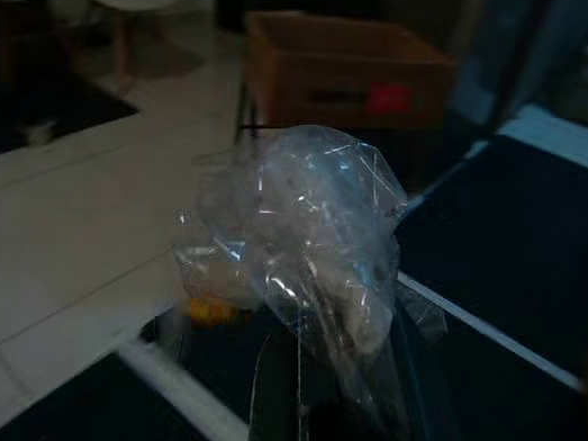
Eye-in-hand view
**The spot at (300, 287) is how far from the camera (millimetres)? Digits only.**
86

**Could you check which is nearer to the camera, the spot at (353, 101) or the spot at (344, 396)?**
spot at (344, 396)

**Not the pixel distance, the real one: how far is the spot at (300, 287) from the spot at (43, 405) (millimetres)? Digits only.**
1026

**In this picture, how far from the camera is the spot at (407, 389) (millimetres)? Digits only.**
68

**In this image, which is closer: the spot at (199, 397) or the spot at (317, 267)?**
spot at (317, 267)

